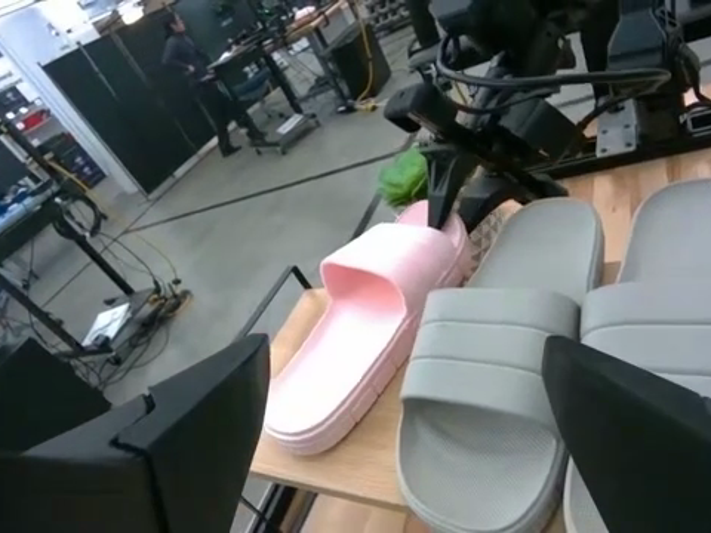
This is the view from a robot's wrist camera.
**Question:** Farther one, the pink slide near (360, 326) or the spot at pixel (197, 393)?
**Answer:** the pink slide near (360, 326)

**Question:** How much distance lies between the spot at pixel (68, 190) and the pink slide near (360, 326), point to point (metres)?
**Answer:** 3.06 m

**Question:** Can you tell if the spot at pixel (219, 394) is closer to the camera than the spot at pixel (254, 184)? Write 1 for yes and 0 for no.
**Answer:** 1

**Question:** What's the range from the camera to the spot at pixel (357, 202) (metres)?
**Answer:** 2.92 m

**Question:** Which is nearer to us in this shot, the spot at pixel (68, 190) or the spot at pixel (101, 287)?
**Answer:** the spot at pixel (68, 190)

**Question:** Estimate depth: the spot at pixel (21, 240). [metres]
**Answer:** 2.71 m

